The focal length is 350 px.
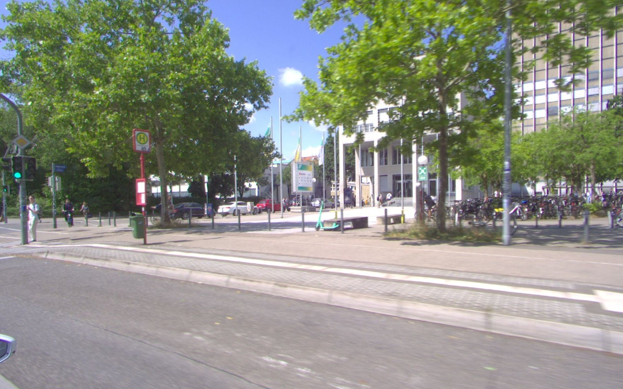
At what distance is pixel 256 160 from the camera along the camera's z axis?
1836 centimetres

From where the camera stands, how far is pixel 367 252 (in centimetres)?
771

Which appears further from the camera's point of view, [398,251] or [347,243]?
[347,243]

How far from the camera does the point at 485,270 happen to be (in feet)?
18.8

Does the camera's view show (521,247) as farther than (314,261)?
Yes

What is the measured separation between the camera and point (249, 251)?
8370 mm

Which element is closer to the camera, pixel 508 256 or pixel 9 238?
pixel 508 256

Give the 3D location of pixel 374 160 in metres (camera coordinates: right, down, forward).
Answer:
(9.93, -5.10, 54.43)

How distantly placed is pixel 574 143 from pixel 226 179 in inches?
1707

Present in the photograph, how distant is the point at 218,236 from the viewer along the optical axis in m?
11.8

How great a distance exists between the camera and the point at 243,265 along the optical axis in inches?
264

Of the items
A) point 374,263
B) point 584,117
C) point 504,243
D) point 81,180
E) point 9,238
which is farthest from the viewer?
point 81,180

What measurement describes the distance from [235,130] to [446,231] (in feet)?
38.2

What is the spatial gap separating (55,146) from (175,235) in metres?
27.5

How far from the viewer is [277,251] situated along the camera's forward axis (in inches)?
323

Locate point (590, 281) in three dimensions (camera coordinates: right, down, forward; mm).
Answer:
(4093, 1226, 4917)

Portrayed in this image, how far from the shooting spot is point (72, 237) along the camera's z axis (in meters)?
14.6

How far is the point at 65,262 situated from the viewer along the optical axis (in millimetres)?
8682

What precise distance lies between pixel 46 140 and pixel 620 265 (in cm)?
4000

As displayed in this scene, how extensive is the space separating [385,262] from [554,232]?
9.14m

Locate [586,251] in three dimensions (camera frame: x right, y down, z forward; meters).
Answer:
(5.86, 1.17, 7.15)

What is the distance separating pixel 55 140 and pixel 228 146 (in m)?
27.3

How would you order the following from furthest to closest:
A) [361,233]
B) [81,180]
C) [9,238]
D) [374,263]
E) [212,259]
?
[81,180] → [9,238] → [361,233] → [212,259] → [374,263]
